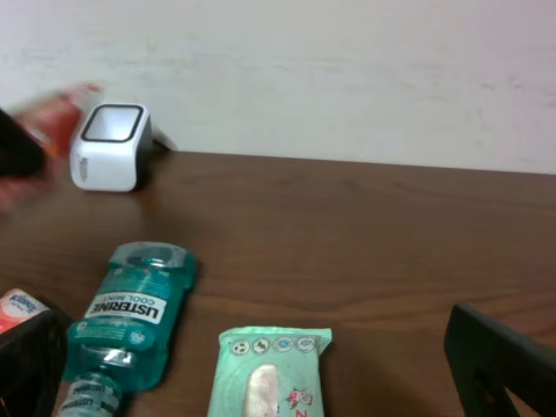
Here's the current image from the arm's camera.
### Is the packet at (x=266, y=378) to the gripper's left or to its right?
right

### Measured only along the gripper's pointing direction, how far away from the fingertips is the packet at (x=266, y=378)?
about 4 inches

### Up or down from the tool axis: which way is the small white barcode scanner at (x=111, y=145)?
down

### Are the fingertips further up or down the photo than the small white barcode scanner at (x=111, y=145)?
down

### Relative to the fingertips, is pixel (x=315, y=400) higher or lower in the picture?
lower

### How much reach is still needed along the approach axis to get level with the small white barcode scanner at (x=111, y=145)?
about 15 inches

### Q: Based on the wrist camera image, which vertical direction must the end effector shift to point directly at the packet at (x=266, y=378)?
down

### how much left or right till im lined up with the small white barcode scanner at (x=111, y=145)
7 inches left

